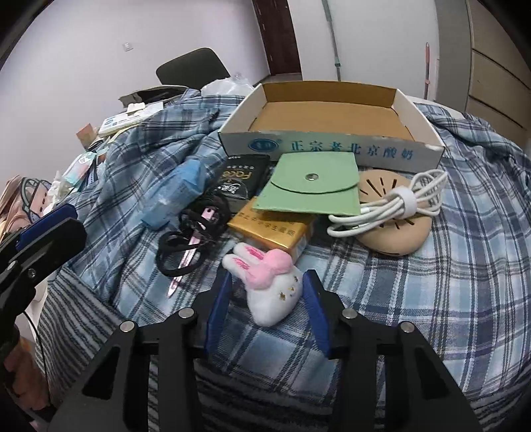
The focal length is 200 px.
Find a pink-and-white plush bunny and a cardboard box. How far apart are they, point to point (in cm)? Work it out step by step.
Pink-and-white plush bunny: pixel (271, 279), depth: about 10.4 cm
Cardboard box: pixel (373, 122), depth: about 23.6 cm
Offset across the image: about 23.0 cm
Depth offset = 23.6 - 10.4 = 13.2 cm
Straight-line distance = sqrt(offset across the image^2 + depth offset^2) = sqrt(23.0^2 + 13.2^2) = 26.5 cm
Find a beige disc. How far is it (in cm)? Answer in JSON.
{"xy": [397, 237], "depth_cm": 11.7}
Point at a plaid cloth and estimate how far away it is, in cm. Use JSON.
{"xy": [277, 390], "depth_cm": 8.8}
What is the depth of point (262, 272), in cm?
10.5
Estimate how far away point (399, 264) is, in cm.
11.9
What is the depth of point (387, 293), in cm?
11.1
